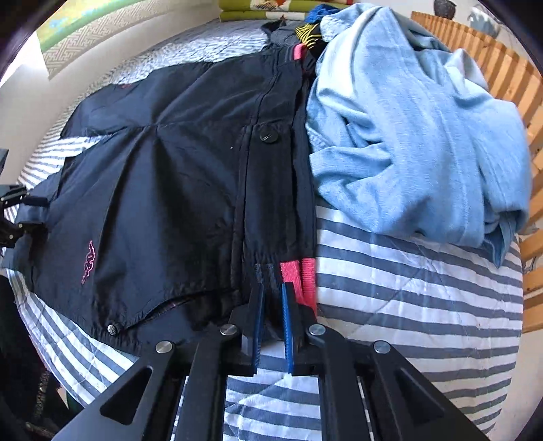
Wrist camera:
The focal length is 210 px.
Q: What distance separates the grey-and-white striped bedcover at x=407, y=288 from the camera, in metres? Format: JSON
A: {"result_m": 0.13}
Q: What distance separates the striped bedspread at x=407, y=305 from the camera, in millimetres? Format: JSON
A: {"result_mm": 130}
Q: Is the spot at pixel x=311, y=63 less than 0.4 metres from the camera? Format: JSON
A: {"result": true}
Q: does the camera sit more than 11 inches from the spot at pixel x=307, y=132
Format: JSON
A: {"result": false}
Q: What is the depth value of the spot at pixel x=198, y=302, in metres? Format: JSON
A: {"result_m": 0.13}
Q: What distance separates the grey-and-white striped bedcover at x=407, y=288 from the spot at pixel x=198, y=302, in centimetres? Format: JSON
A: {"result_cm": 16}
